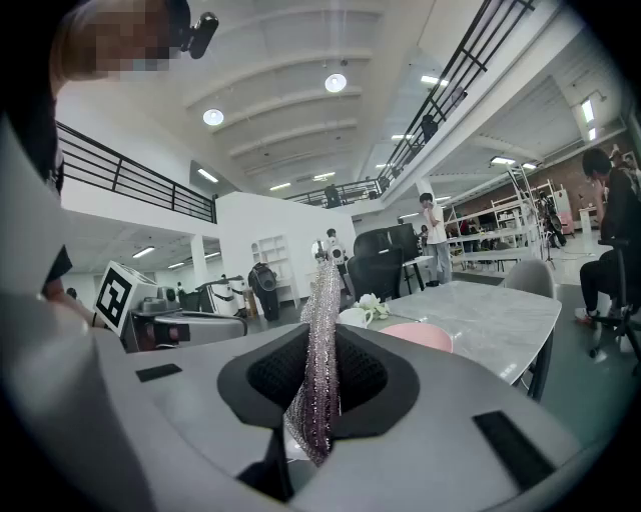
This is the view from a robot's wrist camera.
Input: Which one is more distant from the lens: the spot at pixel (324, 294) or the spot at pixel (194, 177)?
A: the spot at pixel (194, 177)
B: the spot at pixel (324, 294)
Output: A
Input: Please determine how far apart the spot at pixel (300, 131) and the spot at pixel (194, 177) are.
A: 1.8 m
B: 3.7 m
Output: B
Input: I'd like to know which is nearer the camera: the spot at pixel (428, 335) or the spot at pixel (300, 131).
A: the spot at pixel (300, 131)
B: the spot at pixel (428, 335)
Output: B
Input: Report the point-to-point distance between the spot at pixel (428, 335) and the spot at pixel (354, 347).
A: 0.5 m
B: 0.7 m
Output: A
Input: Identify whichever of the spot at pixel (354, 347) and the spot at pixel (257, 259) lies farther from the camera.
A: the spot at pixel (354, 347)
B: the spot at pixel (257, 259)
Output: B
Input: From this vantage point, how far off is the spot at pixel (305, 260)?
A: 1.9 m
B: 3.9 m
Output: B
